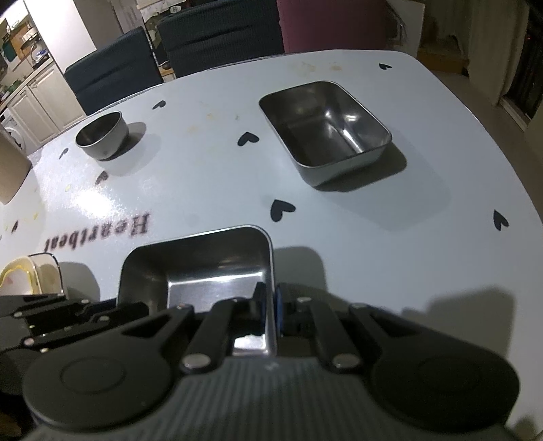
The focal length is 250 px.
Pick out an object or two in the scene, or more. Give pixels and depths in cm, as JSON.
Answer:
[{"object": "table", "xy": [424, 112], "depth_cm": 30.2}, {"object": "matching tray", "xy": [326, 126], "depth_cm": 29.4}]

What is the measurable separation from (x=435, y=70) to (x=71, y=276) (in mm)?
2863

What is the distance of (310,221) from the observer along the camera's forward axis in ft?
0.80

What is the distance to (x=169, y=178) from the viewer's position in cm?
29.7

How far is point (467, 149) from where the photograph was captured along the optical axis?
10.36 inches

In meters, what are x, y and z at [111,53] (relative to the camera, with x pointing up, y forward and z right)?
(0.610, 0.563, -0.554)

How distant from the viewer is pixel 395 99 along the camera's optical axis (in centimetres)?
32.1

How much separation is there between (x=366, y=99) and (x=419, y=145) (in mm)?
114

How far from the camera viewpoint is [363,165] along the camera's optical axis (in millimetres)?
243

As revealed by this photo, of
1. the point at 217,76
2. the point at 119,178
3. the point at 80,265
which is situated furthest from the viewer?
the point at 217,76

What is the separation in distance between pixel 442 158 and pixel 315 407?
32.6 cm

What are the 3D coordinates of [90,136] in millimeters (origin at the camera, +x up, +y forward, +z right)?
(165, 329, -316)

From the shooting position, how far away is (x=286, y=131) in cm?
29.6

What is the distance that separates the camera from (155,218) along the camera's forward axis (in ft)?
0.89

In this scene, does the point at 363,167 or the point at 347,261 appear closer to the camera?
the point at 347,261

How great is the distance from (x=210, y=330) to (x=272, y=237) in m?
0.17

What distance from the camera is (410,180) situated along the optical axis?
251 millimetres

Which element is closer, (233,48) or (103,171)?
(103,171)
